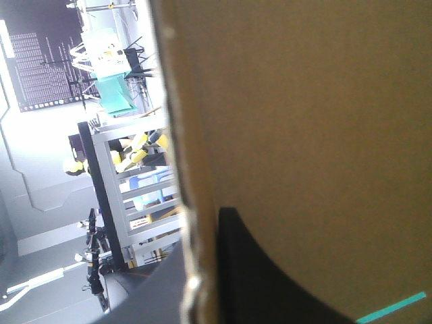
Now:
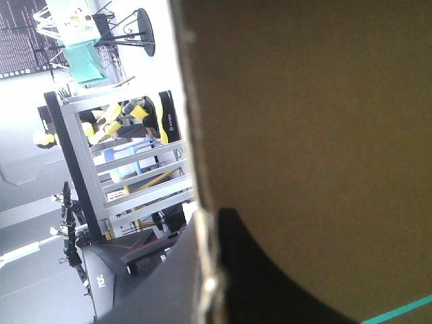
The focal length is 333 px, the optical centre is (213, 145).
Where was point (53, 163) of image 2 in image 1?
[80, 190]
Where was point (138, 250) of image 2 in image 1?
hidden
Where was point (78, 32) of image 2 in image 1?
[110, 66]
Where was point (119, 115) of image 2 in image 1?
[145, 144]
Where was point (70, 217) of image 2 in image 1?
[95, 244]
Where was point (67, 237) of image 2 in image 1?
[90, 264]
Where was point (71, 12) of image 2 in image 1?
[105, 47]
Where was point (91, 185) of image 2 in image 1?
[116, 213]
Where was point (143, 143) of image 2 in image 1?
[166, 171]
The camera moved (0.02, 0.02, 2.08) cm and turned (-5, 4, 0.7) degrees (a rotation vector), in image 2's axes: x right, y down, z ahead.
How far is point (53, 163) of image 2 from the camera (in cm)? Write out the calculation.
Same point in image 1: (80, 190)
Lens distortion: small
Without the rotation = (80, 190) rotated by (5, -4, -0.7) degrees = (54, 163)
Shift in x = 54 − 53 = 1 px, too small to triangulate
Depth by eye ≈ 465.2 cm
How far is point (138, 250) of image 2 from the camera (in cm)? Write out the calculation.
Same point in image 1: hidden, so can't triangulate
Depth by eye ≈ 141.2 cm
